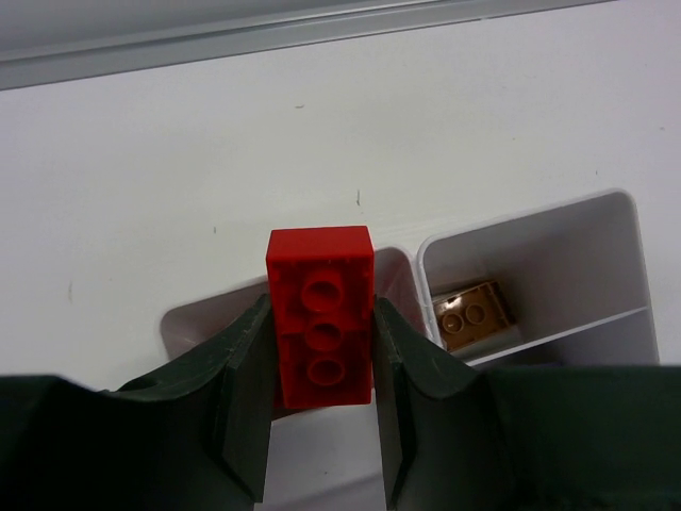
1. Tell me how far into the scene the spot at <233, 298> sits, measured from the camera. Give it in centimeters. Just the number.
15.0
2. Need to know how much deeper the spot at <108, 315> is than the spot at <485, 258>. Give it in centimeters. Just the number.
6.4
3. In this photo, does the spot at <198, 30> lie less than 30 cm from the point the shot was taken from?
no
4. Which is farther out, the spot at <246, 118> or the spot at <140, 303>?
spot at <246, 118>
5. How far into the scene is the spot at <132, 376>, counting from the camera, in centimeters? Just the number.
26.1
